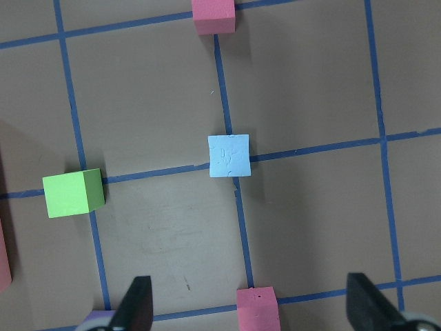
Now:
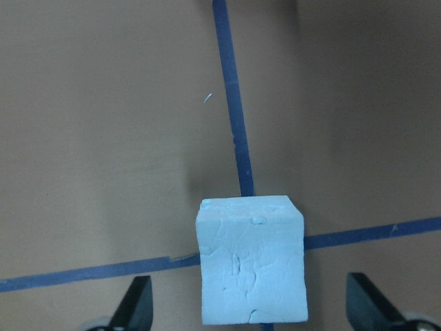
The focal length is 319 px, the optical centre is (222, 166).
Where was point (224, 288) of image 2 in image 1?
[218, 162]
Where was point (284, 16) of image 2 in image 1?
[245, 58]
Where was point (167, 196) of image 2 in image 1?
[193, 136]
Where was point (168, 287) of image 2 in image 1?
[193, 179]
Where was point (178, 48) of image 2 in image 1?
[199, 71]
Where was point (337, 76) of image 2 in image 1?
[268, 83]
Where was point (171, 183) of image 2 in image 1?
[195, 130]
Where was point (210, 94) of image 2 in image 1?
[213, 91]
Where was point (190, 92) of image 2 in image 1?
[204, 90]
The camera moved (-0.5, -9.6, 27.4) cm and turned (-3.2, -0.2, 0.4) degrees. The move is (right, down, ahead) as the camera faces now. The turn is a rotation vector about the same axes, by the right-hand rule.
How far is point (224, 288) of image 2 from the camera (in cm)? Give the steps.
Same point in image 1: (218, 162)
Lens distortion: small
With the camera's turn undone = (218, 162) rotated by (3.2, 0.2, -0.4) degrees = (219, 144)
Disparity in y = 144 - 288 = -144 px
Pixels from centre = 144 - 166 = -22 px
Depth = (focal length * move down - pixels from centre * move ahead) / disparity = (319 * (-9.6) - (-22) * 27.4) / (-144) = (-3062.4 - (-602.8)) / (-144) = -2459.6 / (-144) = 17.1 cm
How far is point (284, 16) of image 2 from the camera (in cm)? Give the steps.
Same point in image 1: (245, 58)
Lens distortion: small
With the camera's turn undone = (245, 58) rotated by (3.2, 0.2, -0.4) degrees = (246, 38)
Disparity in x = 246 - 284 = -38 px
Pixels from centre = 246 - 222 = 24 px
Depth = (focal length * move right - pixels from centre * move ahead) / disparity = (319 * (-0.5) - 24 * 27.4) / (-38) = (-159.5 - 657.6) / (-38) = -817.1 / (-38) = 21.5 cm
